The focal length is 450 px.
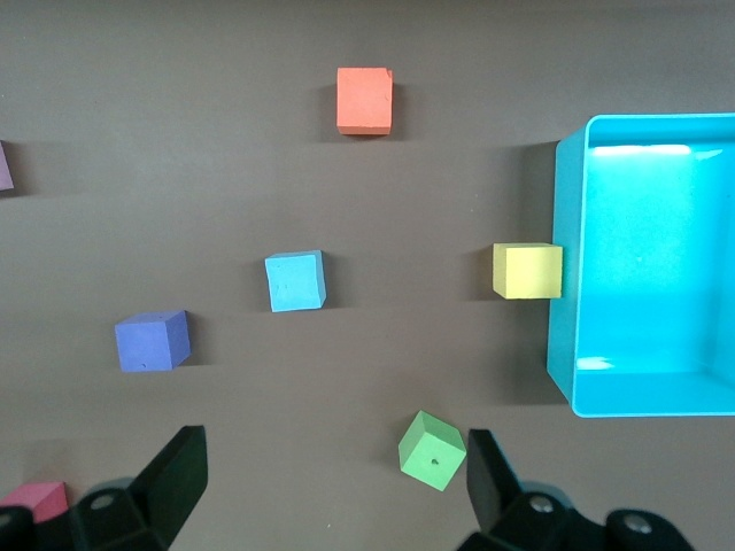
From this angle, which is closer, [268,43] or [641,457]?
[268,43]

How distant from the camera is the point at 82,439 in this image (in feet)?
1.970

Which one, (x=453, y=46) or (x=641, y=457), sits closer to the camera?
(x=453, y=46)

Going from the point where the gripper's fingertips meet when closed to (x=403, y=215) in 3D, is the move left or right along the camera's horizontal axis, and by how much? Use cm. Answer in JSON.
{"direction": "right", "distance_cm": 5.2}

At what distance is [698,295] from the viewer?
55.8 centimetres

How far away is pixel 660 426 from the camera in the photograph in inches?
23.25

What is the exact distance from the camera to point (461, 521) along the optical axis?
2.017 feet

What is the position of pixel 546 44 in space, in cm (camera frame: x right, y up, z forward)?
(20.7, 27.5, 52.0)

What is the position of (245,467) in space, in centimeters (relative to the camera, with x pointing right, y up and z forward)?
(-17.2, -26.1, 60.6)

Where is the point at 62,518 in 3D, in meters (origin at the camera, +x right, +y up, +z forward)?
(-0.071, -0.056, 0.101)

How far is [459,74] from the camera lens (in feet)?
1.727

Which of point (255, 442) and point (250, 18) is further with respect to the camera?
point (255, 442)

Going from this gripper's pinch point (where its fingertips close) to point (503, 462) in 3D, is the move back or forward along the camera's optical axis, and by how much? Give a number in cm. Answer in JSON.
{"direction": "back", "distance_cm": 3.8}

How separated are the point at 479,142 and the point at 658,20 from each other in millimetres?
248

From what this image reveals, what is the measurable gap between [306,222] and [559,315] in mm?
327

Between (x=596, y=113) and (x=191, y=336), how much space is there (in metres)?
0.579

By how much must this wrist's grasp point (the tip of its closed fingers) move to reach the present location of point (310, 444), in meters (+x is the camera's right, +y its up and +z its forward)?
(-0.070, -0.167, 0.437)

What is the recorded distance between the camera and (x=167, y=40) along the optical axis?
0.525m

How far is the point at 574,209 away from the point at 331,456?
437 millimetres

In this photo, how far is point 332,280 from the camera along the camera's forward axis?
0.567 m

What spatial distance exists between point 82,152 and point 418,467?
56.9cm

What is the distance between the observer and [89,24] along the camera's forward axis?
0.523 meters

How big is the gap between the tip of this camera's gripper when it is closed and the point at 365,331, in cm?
41.2

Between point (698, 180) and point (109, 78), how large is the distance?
727 mm

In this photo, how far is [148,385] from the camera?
590 millimetres
